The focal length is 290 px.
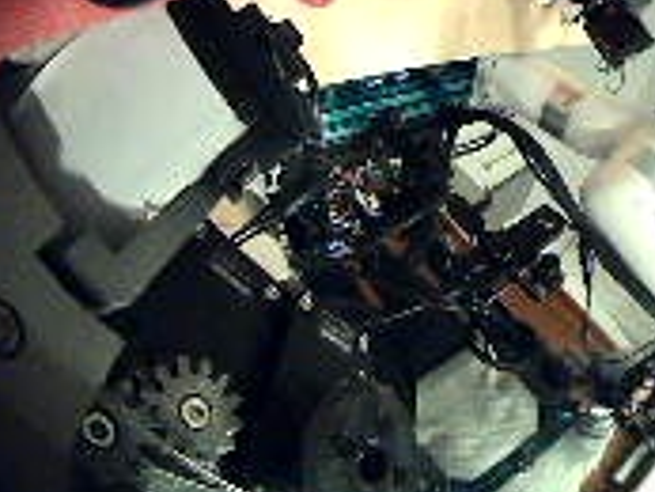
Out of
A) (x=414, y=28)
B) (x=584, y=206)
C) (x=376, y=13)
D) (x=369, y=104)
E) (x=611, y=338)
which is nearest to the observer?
(x=376, y=13)

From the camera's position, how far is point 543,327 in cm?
124.1

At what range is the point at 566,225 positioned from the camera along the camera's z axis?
0.757 ft

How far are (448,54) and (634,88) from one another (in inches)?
40.12

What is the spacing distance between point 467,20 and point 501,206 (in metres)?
1.186

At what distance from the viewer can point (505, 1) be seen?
214 millimetres

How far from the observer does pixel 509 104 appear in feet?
1.112

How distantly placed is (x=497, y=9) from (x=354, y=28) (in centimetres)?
20.3

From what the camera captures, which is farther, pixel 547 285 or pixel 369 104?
pixel 369 104

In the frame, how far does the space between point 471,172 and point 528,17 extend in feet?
3.102

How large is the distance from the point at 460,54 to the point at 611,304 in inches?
63.78

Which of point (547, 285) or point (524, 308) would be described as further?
point (524, 308)

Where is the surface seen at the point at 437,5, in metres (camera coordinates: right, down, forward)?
(0.107, -0.236, 0.204)

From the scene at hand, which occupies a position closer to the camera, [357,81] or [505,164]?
[357,81]

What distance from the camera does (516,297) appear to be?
4.411ft

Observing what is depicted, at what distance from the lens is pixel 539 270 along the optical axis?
213 millimetres

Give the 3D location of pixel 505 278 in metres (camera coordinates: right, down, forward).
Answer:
(0.145, 0.037, 0.221)

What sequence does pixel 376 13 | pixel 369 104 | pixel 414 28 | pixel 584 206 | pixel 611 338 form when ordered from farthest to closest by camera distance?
pixel 611 338, pixel 369 104, pixel 584 206, pixel 414 28, pixel 376 13

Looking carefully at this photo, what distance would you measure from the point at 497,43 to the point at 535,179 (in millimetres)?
1243

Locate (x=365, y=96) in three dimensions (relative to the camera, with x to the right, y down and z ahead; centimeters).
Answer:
(4.5, -18.7, 32.8)

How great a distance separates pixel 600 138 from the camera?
23.9 centimetres

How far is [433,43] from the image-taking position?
241mm

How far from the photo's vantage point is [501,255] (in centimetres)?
22.7
